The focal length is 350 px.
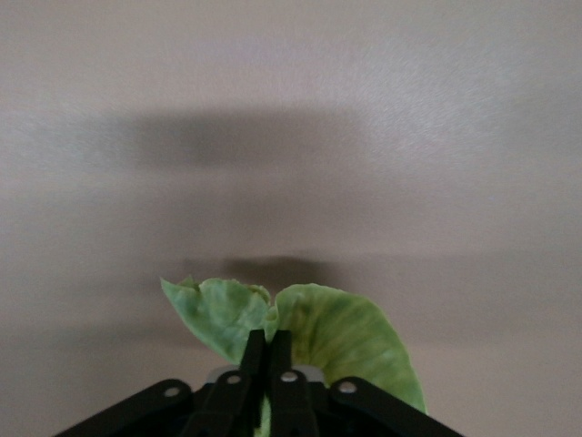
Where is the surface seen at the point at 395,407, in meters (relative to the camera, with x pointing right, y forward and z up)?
(0.029, 0.100, -0.053)

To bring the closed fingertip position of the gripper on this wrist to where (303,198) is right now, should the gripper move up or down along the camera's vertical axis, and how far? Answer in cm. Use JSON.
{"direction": "up", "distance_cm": 7.3}

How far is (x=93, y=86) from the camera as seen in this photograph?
0.20m

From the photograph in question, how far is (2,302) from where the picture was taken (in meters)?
0.24

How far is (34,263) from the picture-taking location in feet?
0.76

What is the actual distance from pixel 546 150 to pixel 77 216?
0.28 meters

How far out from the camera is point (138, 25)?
0.19 meters

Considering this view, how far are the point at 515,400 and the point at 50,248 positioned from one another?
324mm

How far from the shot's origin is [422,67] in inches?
7.39

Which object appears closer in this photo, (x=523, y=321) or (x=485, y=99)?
(x=485, y=99)

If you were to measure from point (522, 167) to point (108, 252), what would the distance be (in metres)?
0.26

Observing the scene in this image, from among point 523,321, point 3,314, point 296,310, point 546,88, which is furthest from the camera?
point 3,314

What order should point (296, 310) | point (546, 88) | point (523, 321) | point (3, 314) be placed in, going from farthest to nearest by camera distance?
1. point (3, 314)
2. point (523, 321)
3. point (546, 88)
4. point (296, 310)

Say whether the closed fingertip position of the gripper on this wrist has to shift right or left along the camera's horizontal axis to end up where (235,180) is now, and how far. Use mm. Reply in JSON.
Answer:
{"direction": "left", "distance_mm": 23}

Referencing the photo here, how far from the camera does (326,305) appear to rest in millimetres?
160

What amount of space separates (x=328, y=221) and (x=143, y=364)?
0.540 feet

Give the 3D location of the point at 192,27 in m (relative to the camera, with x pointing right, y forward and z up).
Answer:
(-0.055, 0.190, 0.104)

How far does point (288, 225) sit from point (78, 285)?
147 millimetres

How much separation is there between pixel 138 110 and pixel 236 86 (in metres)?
0.06

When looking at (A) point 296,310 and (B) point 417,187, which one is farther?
(B) point 417,187

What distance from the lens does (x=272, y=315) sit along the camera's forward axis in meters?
0.16

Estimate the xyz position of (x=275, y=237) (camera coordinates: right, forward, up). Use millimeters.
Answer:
(-11, 216, -11)

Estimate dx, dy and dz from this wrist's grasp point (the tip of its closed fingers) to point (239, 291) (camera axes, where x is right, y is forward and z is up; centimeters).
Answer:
(-1.5, 0.3, 2.6)

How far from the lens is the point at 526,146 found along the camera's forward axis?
7.65 inches

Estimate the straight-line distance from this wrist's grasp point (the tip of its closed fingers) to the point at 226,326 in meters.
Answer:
0.02

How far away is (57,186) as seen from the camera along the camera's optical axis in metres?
0.22

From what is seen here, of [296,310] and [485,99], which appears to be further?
[485,99]
